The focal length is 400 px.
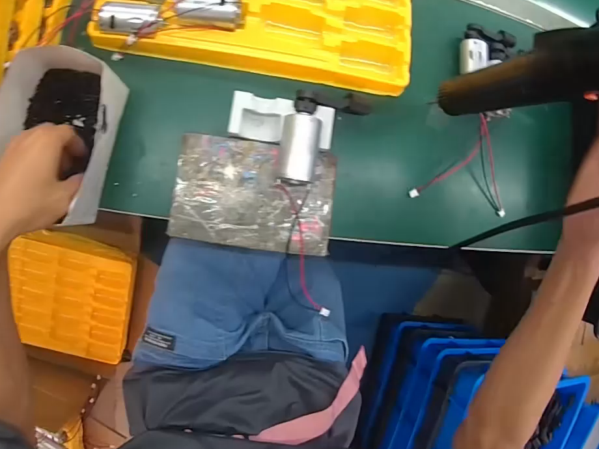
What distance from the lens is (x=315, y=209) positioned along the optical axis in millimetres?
377

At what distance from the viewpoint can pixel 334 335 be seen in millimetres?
508

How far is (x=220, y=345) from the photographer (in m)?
0.45

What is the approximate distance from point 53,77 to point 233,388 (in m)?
0.39

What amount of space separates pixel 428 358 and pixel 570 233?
67.1 centimetres

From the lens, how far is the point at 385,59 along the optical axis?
1.233ft

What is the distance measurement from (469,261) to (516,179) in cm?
82.7

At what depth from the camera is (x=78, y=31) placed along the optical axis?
0.32 meters

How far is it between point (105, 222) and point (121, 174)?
55.8 cm

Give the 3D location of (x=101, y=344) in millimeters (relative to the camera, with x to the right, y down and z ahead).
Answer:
(-411, 271, 756)

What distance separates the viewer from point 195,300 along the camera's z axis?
457mm

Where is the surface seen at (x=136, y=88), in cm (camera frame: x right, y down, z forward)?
(-15.7, -13.1, 34.8)

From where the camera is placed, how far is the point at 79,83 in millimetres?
330

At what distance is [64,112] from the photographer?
32.8cm

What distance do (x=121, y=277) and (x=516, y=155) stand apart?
738 millimetres

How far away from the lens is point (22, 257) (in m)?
0.69

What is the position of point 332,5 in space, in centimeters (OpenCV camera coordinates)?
(4.0, -22.3, 36.8)
